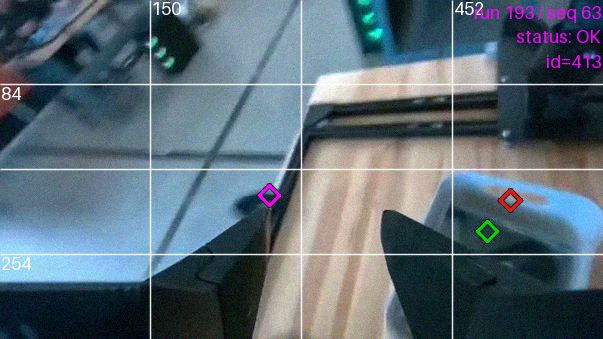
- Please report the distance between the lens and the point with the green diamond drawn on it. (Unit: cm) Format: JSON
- {"estimate_cm": 35.6}
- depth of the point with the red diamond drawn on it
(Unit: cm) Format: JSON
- {"estimate_cm": 34.1}
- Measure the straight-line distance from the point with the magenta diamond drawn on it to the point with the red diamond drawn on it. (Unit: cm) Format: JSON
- {"estimate_cm": 34.7}
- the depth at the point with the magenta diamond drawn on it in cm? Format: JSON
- {"estimate_cm": 53.0}
